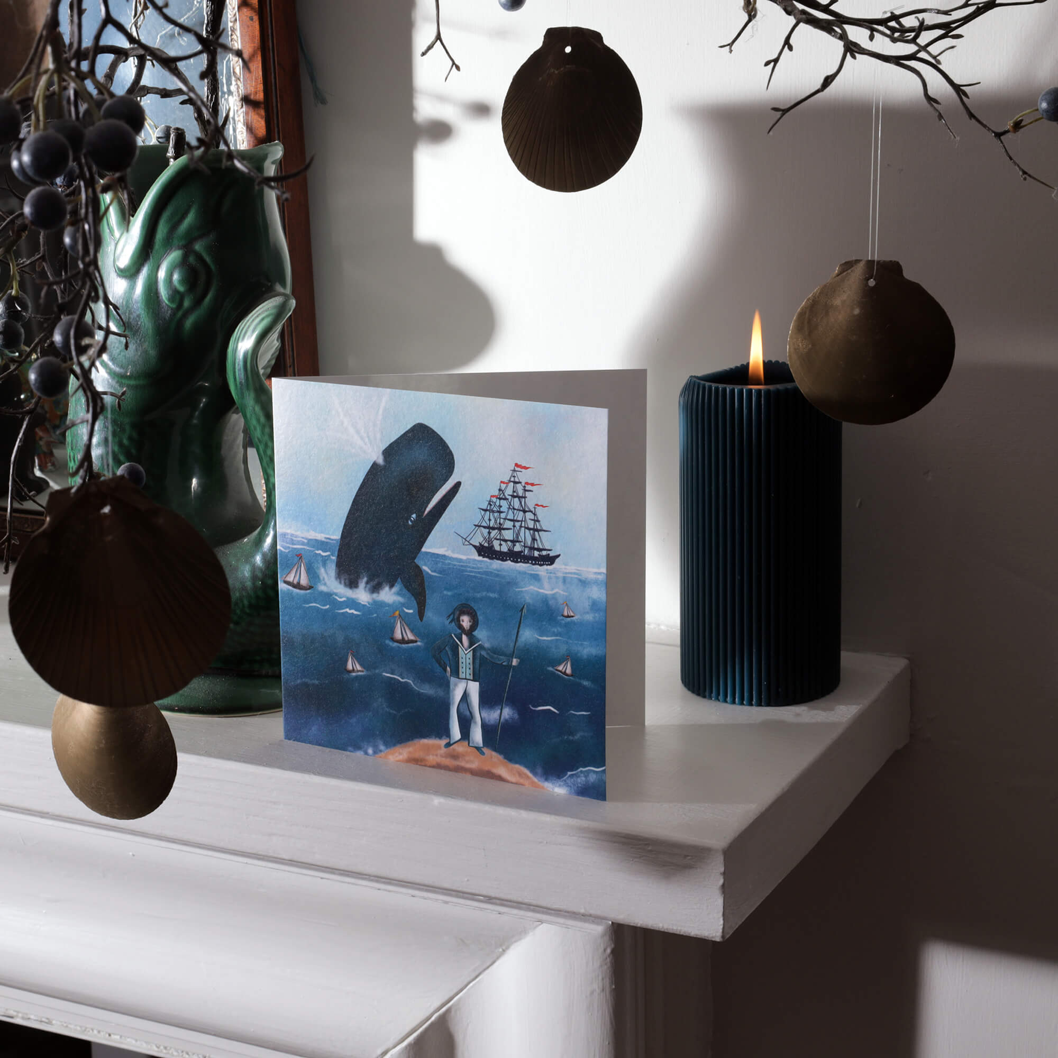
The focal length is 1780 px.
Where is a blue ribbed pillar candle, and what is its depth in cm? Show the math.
Location: (758, 540)
Endpoints: (746, 366), (765, 702)
Apparent size = √((765 - 746)² + (702 - 366)²) = 337 px
Physical size ≈ 14.6 cm
Depth = focal length · physical size / apparent size = 1780 · 14.6 / 337 = 77.1 cm
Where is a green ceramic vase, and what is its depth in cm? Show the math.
Location: (199, 385)
Endpoints: (182, 161), (233, 711)
Apparent size = √((233 - 182)² + (711 - 161)²) = 552 px
Physical size ≈ 23.9 cm
Depth = focal length · physical size / apparent size = 1780 · 23.9 / 552 = 77.1 cm
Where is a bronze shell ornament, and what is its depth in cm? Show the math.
Location: (571, 111)
Endpoints: (561, 189), (584, 28)
Apparent size = √((584 - 561)² + (189 - 28)²) = 163 px
Physical size ≈ 6.9 cm
Depth = focal length · physical size / apparent size = 1780 · 6.9 / 163 = 75.3 cm
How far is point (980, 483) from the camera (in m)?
0.811
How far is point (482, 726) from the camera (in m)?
0.706
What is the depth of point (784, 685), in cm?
77.3
